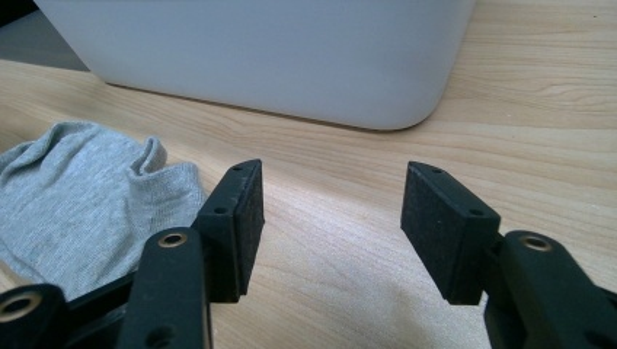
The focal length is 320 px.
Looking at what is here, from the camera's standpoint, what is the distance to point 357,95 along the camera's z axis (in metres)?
0.160

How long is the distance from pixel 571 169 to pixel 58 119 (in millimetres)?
338

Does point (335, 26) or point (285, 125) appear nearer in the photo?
point (335, 26)

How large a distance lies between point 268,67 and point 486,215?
13.8 centimetres

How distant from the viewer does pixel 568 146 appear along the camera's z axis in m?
0.149

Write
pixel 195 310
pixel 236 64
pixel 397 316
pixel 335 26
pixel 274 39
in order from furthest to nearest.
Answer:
pixel 236 64, pixel 274 39, pixel 335 26, pixel 397 316, pixel 195 310

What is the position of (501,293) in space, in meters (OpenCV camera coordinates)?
(0.040, 0.024, 0.065)

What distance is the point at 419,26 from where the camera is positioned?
0.126m

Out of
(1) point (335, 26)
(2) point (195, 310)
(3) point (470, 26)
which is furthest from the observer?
(3) point (470, 26)

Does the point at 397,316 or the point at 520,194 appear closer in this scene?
the point at 397,316

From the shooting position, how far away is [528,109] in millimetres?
169

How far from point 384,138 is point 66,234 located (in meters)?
0.172

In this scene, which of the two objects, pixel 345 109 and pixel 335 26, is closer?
pixel 335 26

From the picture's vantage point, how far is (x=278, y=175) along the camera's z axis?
16.9cm

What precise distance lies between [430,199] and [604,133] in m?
0.132

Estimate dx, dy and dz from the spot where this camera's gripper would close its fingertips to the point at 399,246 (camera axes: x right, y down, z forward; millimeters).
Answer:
(29, 23, 18)

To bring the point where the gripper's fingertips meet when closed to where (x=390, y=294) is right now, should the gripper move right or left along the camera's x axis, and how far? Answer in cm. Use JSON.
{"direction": "right", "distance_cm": 2.2}

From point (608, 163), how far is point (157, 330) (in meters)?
0.183

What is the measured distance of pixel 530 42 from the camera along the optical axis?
0.695 feet

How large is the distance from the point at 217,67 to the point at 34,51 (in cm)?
32.7

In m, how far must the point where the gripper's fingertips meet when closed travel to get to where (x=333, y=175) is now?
0.051

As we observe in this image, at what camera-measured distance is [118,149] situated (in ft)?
0.634

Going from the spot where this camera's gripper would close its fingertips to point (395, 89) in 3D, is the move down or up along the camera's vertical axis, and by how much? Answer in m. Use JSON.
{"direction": "up", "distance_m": 0.047}

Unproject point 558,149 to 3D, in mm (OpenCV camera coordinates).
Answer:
(118, -12, 149)

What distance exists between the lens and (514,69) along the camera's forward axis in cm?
19.6

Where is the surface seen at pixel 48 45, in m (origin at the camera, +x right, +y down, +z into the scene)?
(-0.306, -0.152, 0.370)

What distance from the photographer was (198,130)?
0.684 feet
